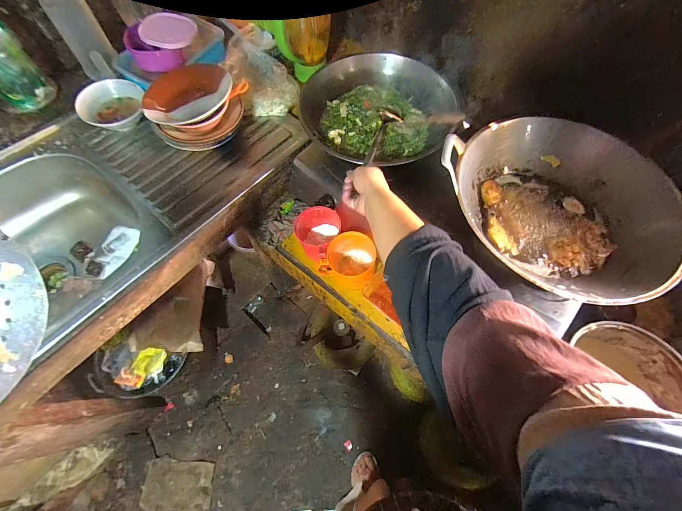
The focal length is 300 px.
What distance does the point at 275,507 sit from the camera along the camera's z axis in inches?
41.33

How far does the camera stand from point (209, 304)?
1319 mm

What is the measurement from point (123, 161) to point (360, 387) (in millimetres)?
1079

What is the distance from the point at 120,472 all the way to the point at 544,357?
1.503 meters

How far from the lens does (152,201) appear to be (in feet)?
2.308

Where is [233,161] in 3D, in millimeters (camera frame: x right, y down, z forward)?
(-274, -239, 769)

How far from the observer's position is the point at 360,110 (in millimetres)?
741

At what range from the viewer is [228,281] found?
1.379 metres

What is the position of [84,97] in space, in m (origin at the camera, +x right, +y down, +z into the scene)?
(-0.609, -0.376, 0.716)

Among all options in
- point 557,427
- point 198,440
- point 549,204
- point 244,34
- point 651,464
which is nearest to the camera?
point 651,464

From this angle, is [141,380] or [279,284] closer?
[141,380]

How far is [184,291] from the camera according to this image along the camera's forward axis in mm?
1106

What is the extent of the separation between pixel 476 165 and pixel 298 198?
1.482ft

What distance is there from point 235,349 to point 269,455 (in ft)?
1.408

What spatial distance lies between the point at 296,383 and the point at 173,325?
20.57 inches

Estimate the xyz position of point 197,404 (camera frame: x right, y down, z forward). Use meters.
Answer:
(-0.586, 0.606, 1.229)

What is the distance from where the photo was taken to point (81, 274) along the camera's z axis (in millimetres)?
752

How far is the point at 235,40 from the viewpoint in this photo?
0.850 meters

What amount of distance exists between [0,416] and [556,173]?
4.078ft

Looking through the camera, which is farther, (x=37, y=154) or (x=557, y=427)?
(x=37, y=154)

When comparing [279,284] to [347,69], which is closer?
[347,69]

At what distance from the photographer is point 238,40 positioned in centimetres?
85.3

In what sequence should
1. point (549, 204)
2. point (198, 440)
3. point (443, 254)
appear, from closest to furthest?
point (443, 254) < point (549, 204) < point (198, 440)
